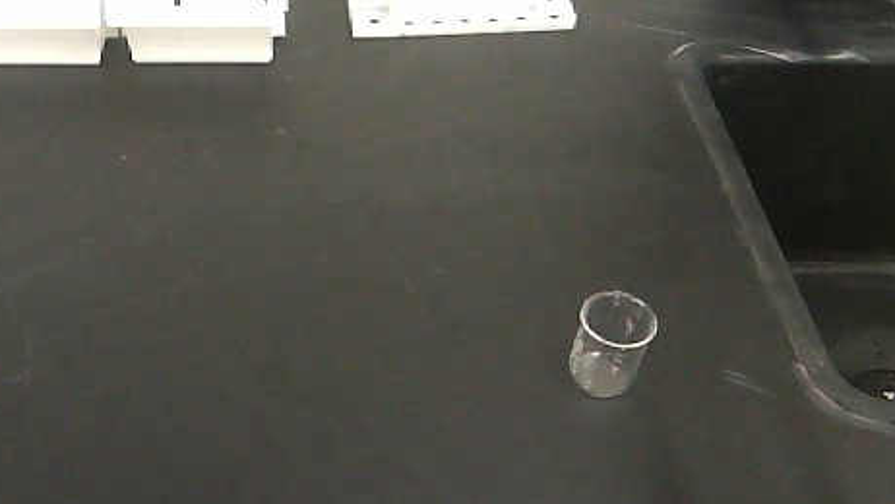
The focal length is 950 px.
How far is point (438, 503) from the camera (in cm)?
59.2
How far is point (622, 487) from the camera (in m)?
0.602
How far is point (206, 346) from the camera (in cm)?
67.5
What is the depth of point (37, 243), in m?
0.740
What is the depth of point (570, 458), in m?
0.614
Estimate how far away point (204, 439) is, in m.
0.622
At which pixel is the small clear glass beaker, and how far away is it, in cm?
(613, 334), 63.4 cm
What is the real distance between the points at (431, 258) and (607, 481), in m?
0.222
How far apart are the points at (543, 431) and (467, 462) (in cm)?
5.6
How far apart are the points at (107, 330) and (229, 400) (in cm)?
10.9
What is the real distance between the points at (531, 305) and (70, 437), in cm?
33.6
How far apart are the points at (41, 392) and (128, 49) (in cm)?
38.5
